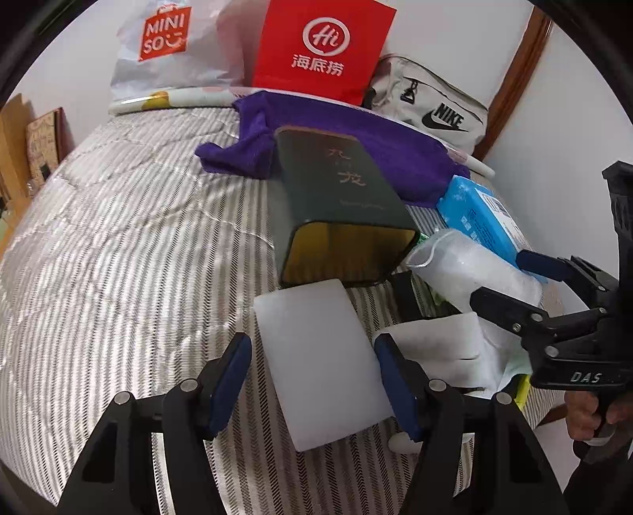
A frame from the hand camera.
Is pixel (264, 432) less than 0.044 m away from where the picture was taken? no
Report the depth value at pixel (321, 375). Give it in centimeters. 11.3 cm
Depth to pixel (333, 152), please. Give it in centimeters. 15.8 cm
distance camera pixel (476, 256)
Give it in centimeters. 15.8 cm
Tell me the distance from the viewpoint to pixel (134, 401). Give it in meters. 0.061 m
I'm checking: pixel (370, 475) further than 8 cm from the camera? yes
